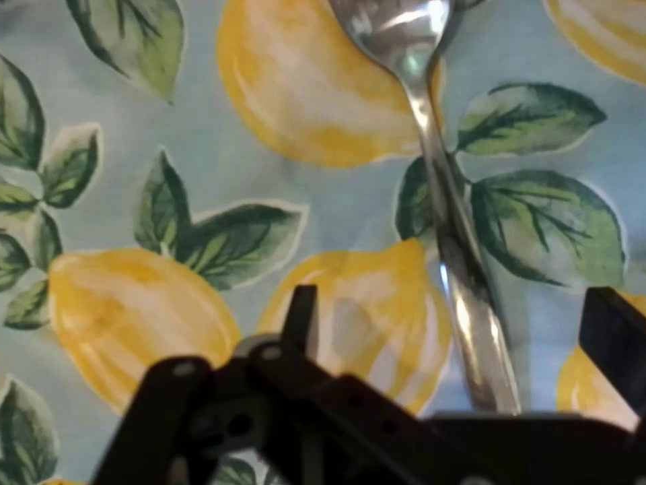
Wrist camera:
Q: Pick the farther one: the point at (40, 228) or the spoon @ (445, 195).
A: point at (40, 228)
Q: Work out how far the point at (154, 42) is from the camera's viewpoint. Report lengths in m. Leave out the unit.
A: 0.171
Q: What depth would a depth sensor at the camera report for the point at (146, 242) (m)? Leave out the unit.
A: 0.186
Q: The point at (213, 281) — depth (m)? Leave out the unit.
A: 0.183
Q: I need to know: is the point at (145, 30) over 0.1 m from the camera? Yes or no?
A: yes
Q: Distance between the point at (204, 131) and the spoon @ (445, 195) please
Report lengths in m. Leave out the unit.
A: 0.085
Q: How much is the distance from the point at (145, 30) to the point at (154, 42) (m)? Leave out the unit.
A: 0.005
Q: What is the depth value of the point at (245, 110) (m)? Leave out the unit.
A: 0.169
